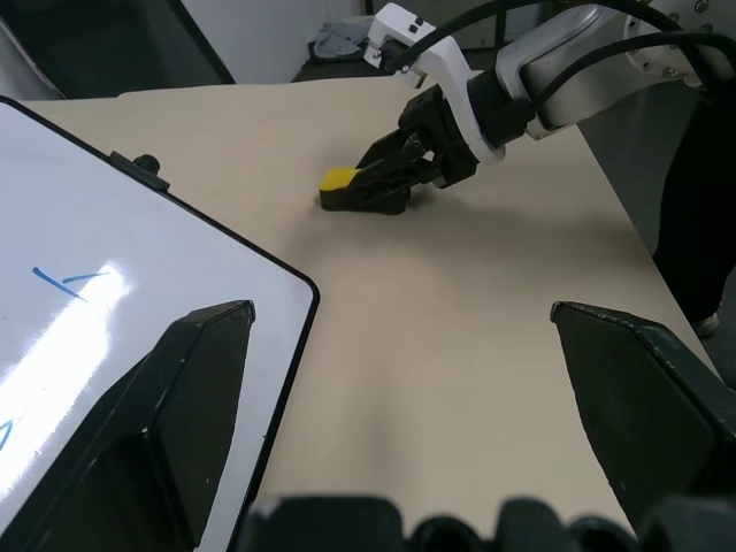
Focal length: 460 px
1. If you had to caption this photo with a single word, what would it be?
Robotics
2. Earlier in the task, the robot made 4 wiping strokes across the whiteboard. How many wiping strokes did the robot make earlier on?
4 strokes
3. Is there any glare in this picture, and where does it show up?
Yes, there is a bright streak of glare on the whiteboard at the left.
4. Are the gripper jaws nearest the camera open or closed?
They are open, with a wide gap between the two jaws.
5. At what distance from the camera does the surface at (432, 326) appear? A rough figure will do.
Roughly 27 centimeters
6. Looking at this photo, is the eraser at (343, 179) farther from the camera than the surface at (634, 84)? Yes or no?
Yes
